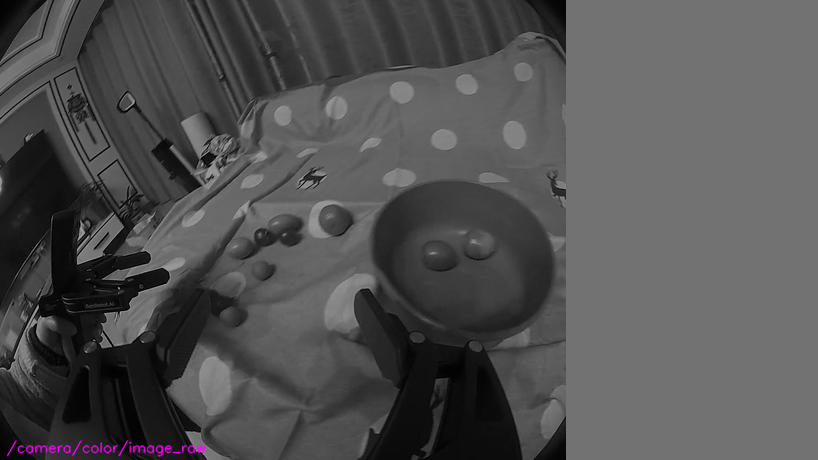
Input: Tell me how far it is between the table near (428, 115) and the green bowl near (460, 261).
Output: About 42.8 cm.
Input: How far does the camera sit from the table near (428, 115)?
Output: About 42.6 cm.
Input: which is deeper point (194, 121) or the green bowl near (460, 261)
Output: Point (194, 121).
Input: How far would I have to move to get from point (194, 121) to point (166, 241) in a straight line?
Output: About 95.6 cm.
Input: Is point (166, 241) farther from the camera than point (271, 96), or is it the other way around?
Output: Point (271, 96).
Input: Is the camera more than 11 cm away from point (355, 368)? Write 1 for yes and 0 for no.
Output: 1
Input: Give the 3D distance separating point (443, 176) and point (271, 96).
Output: About 61.7 cm.
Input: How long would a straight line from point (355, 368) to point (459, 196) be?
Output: About 23.7 cm.
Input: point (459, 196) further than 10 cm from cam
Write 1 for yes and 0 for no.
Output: 1
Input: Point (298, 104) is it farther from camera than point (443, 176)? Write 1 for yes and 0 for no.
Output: 1
